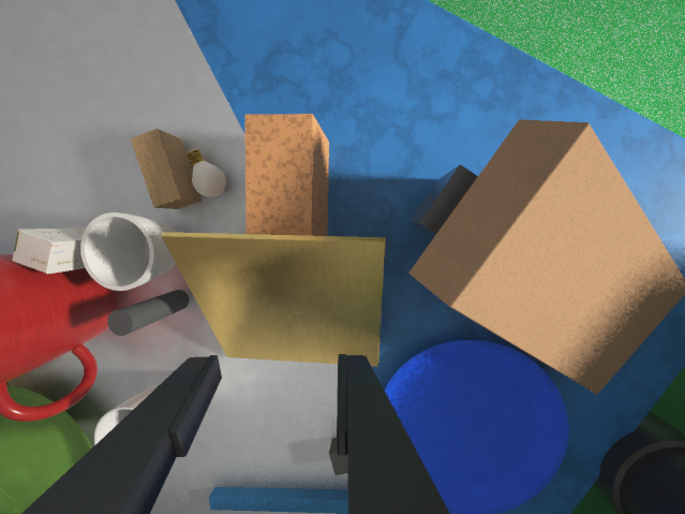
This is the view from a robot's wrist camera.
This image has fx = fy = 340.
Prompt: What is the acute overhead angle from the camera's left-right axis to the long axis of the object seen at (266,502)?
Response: 3°.

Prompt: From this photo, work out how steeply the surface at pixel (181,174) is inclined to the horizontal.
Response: 90°.

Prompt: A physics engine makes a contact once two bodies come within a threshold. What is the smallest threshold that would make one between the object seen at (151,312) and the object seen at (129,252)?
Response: 0.5 inches.

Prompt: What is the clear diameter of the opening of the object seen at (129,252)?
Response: 2.1 inches.

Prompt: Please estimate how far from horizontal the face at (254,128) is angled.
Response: 0°.

